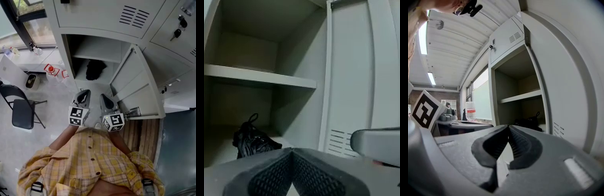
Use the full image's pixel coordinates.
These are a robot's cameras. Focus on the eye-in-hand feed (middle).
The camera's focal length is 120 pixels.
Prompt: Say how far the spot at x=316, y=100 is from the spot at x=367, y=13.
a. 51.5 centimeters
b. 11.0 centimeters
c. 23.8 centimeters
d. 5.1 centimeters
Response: c.

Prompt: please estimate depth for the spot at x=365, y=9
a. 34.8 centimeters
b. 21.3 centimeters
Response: b.

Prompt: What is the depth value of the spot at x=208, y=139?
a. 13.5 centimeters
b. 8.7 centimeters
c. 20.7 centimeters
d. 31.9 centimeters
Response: d.

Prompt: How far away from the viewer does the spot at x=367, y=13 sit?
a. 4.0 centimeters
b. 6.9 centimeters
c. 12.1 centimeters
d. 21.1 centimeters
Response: d.

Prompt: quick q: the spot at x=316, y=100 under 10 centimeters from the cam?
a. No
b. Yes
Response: a.

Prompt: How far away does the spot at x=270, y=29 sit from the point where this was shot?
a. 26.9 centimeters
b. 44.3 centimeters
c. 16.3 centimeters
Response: b.

